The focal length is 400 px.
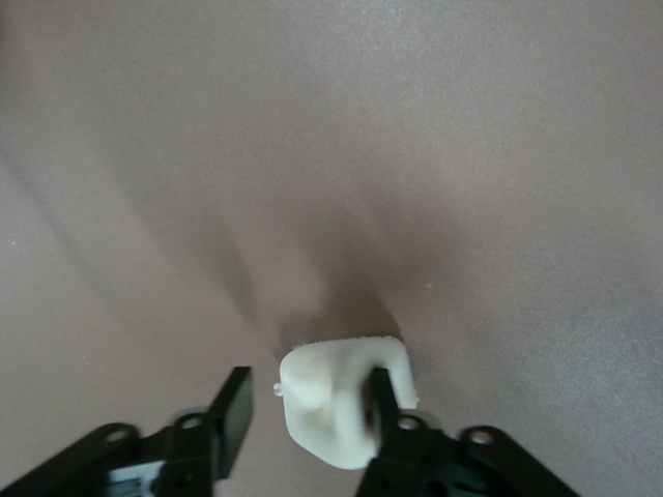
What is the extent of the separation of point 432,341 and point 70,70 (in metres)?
0.202

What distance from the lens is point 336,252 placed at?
16.9 cm

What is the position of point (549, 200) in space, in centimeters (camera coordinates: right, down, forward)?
(7.7, -1.9, 14.3)

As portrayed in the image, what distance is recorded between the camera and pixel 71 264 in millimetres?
210

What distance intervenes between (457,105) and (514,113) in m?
0.020

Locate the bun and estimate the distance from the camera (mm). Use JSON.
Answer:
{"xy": [342, 398], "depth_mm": 145}

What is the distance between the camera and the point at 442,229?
15.5cm

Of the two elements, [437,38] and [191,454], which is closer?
[191,454]

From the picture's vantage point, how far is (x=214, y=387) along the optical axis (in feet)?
0.670

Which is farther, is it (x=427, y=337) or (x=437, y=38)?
(x=427, y=337)

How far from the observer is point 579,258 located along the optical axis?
0.145 meters

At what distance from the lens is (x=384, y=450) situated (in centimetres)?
10.3

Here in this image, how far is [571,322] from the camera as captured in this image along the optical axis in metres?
0.151

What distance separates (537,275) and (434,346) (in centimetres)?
4.9

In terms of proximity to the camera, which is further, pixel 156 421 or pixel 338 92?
pixel 156 421

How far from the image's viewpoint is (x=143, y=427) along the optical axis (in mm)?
225

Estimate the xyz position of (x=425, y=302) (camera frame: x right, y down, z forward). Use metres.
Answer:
(0.037, 0.020, 0.164)

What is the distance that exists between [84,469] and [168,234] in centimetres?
11.2
